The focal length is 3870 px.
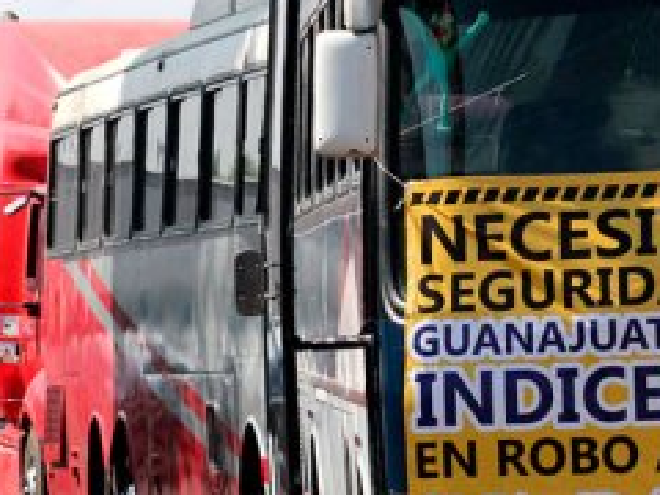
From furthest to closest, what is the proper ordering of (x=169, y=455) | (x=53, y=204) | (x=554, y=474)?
(x=53, y=204) > (x=169, y=455) > (x=554, y=474)

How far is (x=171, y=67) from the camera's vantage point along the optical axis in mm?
20876

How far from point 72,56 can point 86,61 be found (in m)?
0.18

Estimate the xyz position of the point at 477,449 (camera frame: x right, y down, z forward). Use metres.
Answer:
(0.40, 0.55, 10.52)

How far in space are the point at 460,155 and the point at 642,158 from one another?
508mm

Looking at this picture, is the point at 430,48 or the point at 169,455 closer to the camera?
the point at 430,48

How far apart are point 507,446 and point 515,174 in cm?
77

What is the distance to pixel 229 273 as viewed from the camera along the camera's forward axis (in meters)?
19.2

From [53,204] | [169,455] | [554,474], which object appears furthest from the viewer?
[53,204]

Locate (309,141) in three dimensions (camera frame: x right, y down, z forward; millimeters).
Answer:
(-75, -388, 14201)

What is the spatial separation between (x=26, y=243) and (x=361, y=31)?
15.6m

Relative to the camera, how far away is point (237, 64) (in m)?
19.1

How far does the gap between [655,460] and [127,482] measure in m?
11.6

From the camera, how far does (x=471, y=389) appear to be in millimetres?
10542

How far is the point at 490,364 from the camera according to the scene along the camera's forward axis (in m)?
10.5

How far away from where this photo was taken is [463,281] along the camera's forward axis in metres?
10.6

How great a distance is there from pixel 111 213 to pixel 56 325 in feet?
6.68

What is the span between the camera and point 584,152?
10.7 metres

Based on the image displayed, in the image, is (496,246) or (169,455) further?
(169,455)

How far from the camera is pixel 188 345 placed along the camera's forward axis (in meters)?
20.2

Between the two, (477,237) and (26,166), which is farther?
(26,166)

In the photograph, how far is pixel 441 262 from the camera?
1064 cm

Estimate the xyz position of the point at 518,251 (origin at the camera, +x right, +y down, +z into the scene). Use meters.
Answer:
(0.52, 0.01, 10.62)
